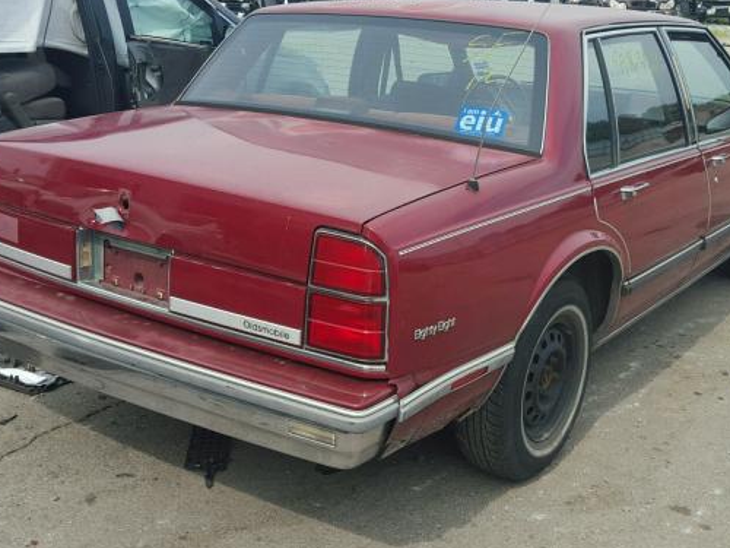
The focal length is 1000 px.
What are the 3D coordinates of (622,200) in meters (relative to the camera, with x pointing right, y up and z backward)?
(0.97, 0.28, -3.75)

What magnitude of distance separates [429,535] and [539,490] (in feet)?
1.70

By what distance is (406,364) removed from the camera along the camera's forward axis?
109 inches

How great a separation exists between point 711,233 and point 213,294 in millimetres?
2818

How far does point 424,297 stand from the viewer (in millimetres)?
2762

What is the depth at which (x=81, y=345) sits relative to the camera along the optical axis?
10.0ft

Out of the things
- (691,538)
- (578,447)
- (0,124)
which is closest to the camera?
(691,538)

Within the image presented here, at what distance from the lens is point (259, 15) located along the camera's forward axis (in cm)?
446

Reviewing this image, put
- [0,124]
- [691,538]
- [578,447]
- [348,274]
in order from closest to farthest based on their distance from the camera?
[348,274]
[691,538]
[578,447]
[0,124]

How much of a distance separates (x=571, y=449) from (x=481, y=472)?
465mm

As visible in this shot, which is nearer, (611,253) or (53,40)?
(611,253)

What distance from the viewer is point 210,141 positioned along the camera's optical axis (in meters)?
3.42

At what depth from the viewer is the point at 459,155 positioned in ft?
11.0

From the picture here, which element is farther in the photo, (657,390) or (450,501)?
(657,390)

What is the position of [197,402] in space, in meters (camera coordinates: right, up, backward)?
(-0.48, -0.37, -2.85)

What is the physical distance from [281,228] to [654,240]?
1.95m

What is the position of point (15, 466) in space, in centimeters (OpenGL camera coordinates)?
(-121, -67, -349)

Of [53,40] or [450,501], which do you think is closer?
[450,501]

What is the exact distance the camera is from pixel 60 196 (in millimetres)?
3177

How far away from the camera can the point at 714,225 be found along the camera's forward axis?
15.7 feet

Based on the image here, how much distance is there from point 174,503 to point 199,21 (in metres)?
4.76

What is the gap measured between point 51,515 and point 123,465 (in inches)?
14.8

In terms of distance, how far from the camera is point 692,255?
4566 millimetres
